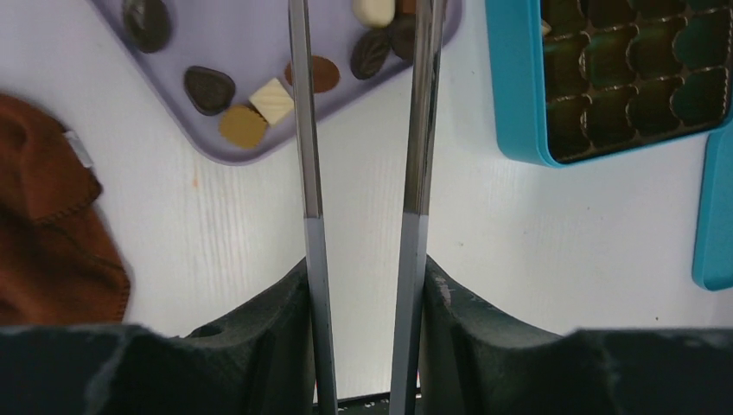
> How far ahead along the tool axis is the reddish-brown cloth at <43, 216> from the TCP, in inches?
About 2.5 in
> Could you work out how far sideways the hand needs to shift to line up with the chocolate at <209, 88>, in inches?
4.0 in to the left
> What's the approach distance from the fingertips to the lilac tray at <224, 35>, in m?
About 0.167 m
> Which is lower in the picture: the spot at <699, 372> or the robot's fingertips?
The spot at <699, 372>
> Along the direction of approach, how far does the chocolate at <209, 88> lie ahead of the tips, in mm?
About 131 mm
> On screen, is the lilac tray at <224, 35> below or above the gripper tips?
Above
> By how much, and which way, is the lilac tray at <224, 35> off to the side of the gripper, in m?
0.096 m to the left
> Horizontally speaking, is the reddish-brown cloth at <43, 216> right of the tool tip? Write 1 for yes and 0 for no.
0
